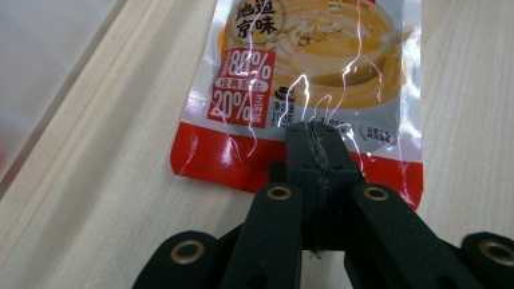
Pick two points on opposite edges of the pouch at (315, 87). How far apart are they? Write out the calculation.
Physical size ≈ 9.6 cm
Endpoints: (193, 86), (420, 88)
Size in pixels = √((420 − 193)² + (88 − 86)²) = 227 px
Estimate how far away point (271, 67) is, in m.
0.111
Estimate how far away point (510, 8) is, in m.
0.149
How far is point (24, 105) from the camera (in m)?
0.097
